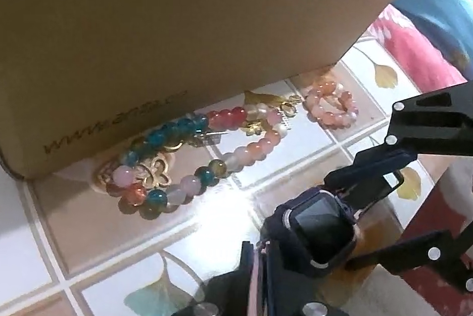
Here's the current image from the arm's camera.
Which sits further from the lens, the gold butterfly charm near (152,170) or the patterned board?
the gold butterfly charm

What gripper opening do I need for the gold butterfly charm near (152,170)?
~0.016 m

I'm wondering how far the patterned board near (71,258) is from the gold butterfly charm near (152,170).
~0.057 m

